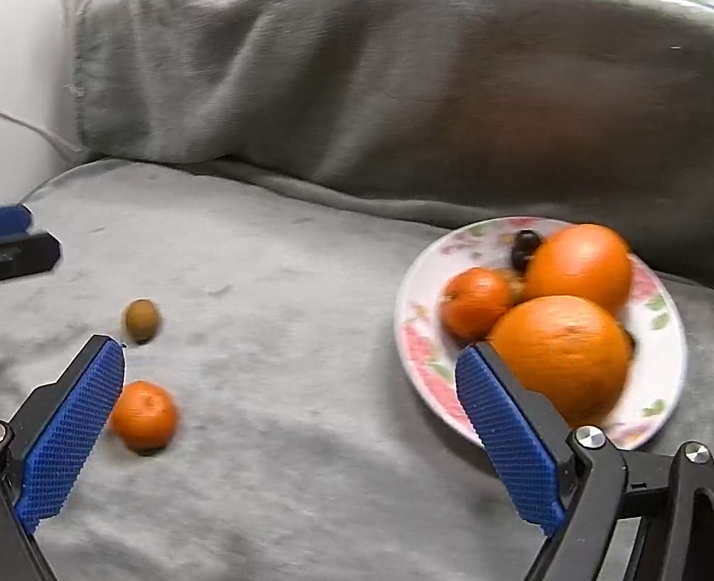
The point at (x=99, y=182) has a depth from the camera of 41 cm.
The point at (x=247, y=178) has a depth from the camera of 39 cm.
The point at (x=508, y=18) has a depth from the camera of 22 cm.
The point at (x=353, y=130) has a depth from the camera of 33 cm.
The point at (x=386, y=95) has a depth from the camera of 29 cm.
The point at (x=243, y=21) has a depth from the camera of 28 cm.
